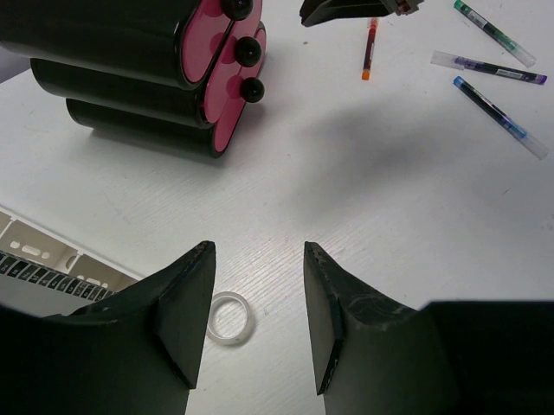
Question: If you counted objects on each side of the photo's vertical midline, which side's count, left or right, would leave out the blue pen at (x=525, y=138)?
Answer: left

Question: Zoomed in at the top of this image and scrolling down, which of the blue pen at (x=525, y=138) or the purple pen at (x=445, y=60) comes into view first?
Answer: the purple pen

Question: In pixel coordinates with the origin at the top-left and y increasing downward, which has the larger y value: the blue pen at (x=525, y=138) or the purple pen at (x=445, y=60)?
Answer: the blue pen

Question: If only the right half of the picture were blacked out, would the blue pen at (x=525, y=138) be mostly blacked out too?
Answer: yes

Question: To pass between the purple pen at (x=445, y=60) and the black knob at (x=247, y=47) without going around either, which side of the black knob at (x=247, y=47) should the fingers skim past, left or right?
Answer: right

